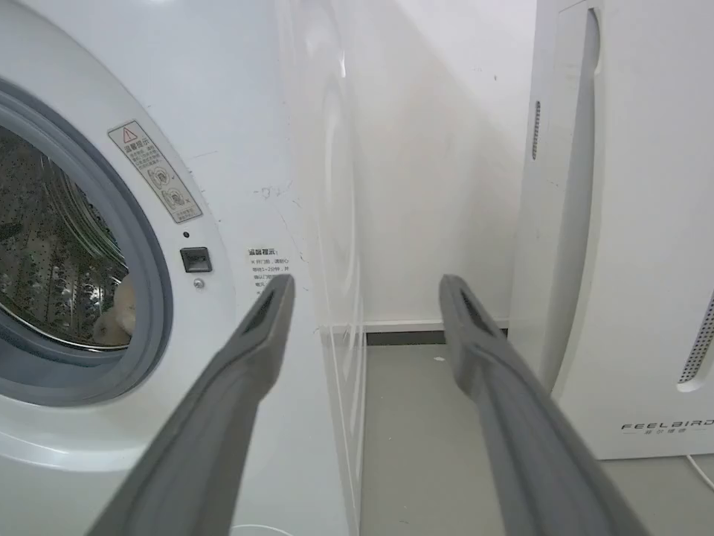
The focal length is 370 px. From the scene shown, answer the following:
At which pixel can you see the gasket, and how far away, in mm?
(155,298), 326 mm

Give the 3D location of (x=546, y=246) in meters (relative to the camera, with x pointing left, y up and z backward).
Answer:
(-0.268, 0.031, -0.512)

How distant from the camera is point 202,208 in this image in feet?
0.94

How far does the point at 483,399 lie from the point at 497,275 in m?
0.82

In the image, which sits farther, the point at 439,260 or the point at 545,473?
the point at 439,260

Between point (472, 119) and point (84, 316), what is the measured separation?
805 mm

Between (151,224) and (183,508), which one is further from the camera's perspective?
(151,224)

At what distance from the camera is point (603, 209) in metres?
0.40

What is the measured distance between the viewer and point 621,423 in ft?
1.82

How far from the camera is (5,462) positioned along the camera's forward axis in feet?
1.40

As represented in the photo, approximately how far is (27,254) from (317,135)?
597 millimetres

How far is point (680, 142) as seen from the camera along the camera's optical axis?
1.205ft

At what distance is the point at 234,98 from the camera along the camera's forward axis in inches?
9.27

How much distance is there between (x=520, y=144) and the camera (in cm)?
72.6

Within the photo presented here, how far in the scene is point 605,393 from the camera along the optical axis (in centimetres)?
52.5

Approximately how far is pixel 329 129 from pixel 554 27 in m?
0.30

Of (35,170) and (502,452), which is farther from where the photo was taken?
(35,170)

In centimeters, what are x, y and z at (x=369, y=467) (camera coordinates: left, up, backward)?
(-2.2, -35.2, -64.7)
